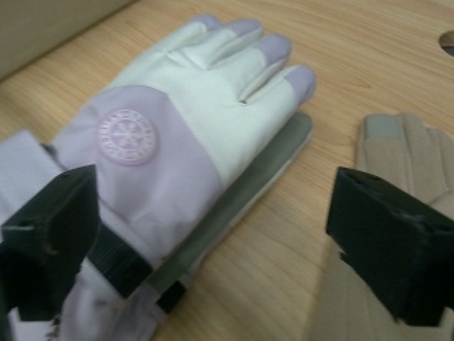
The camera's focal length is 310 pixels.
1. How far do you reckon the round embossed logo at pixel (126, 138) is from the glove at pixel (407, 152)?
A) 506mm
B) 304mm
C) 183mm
C
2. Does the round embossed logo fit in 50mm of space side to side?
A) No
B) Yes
B
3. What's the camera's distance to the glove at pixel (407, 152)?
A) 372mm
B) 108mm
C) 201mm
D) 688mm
C
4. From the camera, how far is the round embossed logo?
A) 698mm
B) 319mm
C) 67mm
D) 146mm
D
